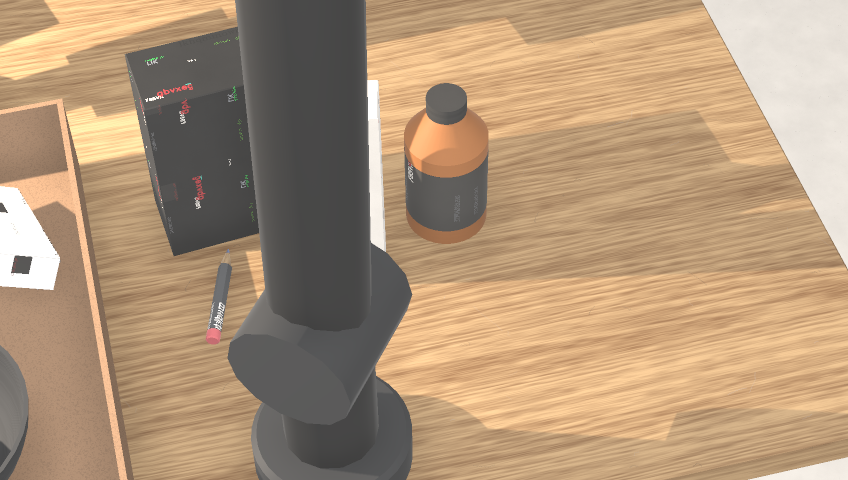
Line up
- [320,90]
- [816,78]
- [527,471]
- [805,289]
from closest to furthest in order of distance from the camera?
[320,90]
[527,471]
[805,289]
[816,78]

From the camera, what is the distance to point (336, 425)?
40.31 inches

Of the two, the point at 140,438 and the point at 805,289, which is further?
the point at 805,289

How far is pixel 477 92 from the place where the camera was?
4.399ft

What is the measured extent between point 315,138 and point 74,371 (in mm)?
416

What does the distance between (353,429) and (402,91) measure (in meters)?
0.40

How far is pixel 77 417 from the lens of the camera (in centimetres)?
112.9

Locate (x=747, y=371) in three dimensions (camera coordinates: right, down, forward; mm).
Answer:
(234, 95, 1152)

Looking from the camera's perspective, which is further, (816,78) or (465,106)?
(816,78)

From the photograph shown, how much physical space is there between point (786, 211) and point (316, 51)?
589 mm

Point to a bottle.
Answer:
(446,167)

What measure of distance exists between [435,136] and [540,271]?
138 millimetres

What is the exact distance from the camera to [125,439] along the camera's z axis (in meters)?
1.10

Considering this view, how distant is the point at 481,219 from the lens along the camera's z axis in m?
1.24

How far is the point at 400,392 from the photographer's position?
1144 mm

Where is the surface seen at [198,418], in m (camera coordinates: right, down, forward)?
(-0.160, 0.127, 1.131)

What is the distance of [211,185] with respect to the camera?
3.884 feet

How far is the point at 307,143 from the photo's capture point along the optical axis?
821 mm
